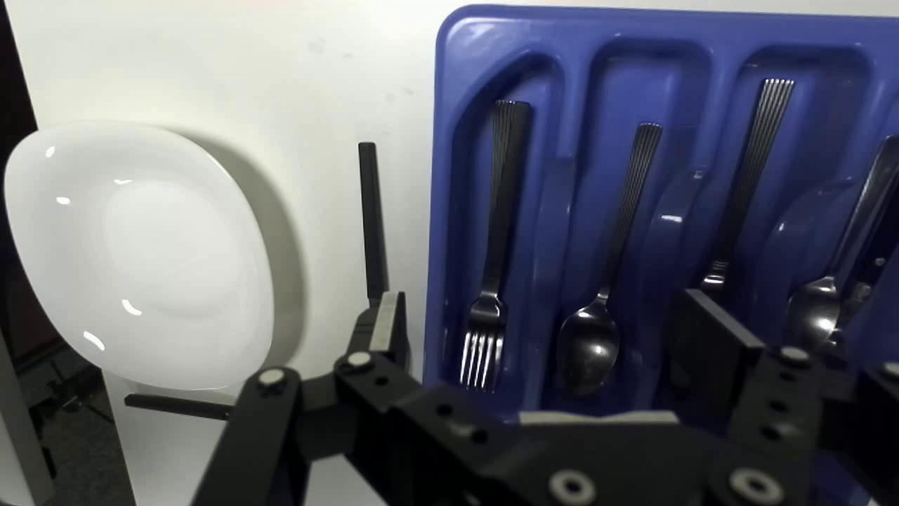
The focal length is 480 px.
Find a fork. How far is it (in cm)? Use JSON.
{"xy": [488, 313], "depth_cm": 33.2}
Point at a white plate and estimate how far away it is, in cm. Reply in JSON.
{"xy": [138, 236], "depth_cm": 38.4}
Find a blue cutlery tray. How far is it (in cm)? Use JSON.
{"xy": [613, 69], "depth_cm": 27.0}
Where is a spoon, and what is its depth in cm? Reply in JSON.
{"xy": [588, 339], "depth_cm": 32.2}
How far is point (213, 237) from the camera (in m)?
0.37
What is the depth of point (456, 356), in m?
0.34
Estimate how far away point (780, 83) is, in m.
0.26
